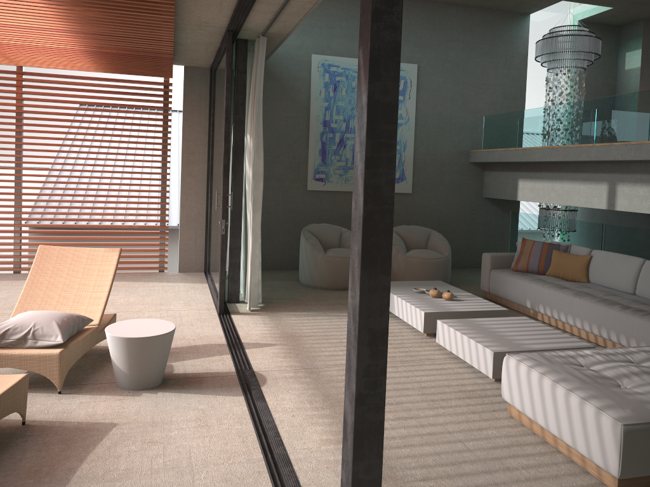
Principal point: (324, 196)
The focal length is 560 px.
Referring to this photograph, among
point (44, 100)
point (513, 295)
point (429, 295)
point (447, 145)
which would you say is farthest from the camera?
point (447, 145)

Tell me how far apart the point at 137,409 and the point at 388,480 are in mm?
1663

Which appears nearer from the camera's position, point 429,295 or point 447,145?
point 429,295

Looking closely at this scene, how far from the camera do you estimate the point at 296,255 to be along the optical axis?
8567mm

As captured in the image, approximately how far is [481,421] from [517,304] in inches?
125

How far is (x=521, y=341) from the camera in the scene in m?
4.40

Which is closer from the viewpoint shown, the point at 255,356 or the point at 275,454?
the point at 275,454

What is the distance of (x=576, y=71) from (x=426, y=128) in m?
2.54

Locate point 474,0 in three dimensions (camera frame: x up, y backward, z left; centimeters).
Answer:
(308, -880, -234)

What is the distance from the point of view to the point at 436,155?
9.10m

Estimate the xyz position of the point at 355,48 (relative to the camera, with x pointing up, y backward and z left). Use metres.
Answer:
(2.28, -8.64, -0.46)

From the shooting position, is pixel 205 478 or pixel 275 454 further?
pixel 275 454

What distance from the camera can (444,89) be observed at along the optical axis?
908cm

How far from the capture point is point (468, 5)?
9.07m

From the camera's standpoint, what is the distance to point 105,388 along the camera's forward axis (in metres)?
3.84

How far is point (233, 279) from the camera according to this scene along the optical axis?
6298mm

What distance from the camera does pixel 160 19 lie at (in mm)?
4773

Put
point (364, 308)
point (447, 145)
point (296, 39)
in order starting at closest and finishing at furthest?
point (364, 308)
point (296, 39)
point (447, 145)

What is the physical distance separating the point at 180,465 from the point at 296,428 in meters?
0.71

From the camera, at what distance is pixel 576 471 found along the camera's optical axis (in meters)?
2.94

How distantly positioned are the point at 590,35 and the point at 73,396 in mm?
8737

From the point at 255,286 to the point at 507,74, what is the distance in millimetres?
5865

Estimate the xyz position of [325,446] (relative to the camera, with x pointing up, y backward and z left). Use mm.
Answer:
(-1385, -3101, -5)
